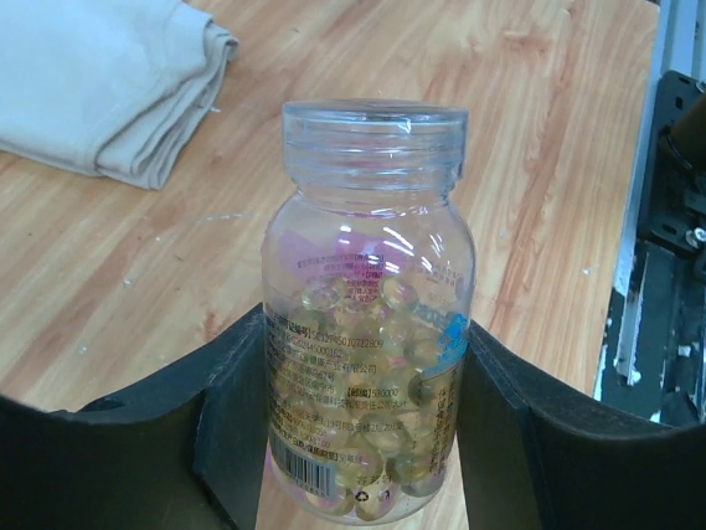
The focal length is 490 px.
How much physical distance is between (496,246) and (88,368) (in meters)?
0.237

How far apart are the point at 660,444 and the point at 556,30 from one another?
0.481 m

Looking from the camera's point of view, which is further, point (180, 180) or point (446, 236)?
point (180, 180)

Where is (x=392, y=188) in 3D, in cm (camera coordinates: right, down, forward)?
(0.7, -1.4, 9.0)

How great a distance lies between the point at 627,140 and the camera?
1.231 feet

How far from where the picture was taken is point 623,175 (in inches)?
14.00

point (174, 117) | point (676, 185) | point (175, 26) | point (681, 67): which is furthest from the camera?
point (681, 67)

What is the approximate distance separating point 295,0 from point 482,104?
0.174 m

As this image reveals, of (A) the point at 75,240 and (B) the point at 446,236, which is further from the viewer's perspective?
(A) the point at 75,240

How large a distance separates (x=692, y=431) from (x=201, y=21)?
0.355 metres

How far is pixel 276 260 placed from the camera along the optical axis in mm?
103

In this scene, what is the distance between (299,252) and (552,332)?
0.229 m

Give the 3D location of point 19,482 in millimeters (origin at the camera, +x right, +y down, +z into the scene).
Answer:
(-29, 19, 43)

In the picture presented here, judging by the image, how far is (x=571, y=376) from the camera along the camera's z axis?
0.885ft

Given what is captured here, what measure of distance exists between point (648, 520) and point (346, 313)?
5.9cm

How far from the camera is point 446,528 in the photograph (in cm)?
22.4

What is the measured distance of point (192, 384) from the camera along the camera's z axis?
8.7 cm

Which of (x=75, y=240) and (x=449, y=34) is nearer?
(x=75, y=240)

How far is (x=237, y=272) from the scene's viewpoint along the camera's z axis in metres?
0.269

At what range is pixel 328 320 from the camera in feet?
0.318

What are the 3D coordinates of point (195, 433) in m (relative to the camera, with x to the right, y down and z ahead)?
(-0.024, 0.026, 0.075)

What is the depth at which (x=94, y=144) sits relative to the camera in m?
0.259

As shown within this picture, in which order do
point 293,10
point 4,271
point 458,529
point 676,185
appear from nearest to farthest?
point 458,529 → point 4,271 → point 676,185 → point 293,10
